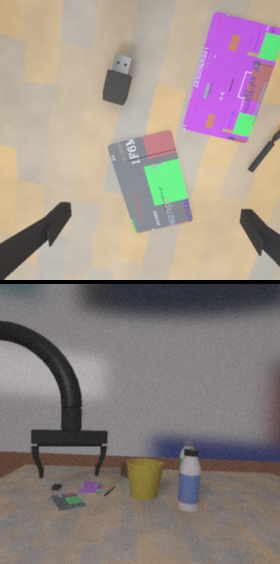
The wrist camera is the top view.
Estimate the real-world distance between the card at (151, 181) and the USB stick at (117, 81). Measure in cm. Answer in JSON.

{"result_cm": 8.6}

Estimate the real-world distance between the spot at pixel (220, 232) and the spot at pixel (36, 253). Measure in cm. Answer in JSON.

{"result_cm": 17.3}

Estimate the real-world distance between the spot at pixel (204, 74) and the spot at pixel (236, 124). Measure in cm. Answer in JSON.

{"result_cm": 4.7}

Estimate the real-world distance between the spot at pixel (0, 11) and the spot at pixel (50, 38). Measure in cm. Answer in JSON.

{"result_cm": 3.8}

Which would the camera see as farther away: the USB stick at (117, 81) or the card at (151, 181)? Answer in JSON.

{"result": "card"}

